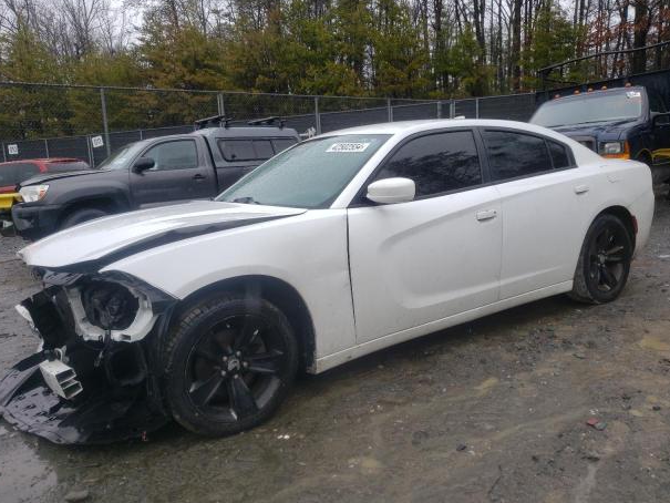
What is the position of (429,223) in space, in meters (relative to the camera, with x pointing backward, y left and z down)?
(-3.52, -0.57, -0.17)

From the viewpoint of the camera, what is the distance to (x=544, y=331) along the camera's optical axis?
4.29 meters

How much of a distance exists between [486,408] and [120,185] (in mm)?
6103

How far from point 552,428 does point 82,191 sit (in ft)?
21.2

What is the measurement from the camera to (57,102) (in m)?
15.6

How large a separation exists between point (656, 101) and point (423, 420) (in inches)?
349

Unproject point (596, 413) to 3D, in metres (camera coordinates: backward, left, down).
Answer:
(-3.03, -1.37, 0.85)

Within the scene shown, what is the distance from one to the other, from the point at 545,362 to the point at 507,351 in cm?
28

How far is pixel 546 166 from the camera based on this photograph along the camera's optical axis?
14.3 ft

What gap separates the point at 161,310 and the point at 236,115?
548 inches

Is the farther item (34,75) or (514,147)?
(34,75)

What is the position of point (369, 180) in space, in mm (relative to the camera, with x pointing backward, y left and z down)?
(-3432, -203, -423)

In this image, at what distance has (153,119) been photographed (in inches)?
710

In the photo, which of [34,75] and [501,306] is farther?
[34,75]

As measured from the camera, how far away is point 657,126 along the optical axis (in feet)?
29.0

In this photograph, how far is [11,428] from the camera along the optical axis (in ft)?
10.4

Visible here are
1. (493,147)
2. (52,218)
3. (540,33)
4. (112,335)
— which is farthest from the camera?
(540,33)

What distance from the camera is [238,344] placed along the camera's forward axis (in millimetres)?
2930

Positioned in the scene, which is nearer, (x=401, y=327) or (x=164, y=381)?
(x=164, y=381)

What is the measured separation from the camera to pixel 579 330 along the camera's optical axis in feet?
14.0

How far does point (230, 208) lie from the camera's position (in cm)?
352

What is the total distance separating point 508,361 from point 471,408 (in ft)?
2.44

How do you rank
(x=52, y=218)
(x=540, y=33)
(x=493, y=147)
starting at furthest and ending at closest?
(x=540, y=33) → (x=52, y=218) → (x=493, y=147)
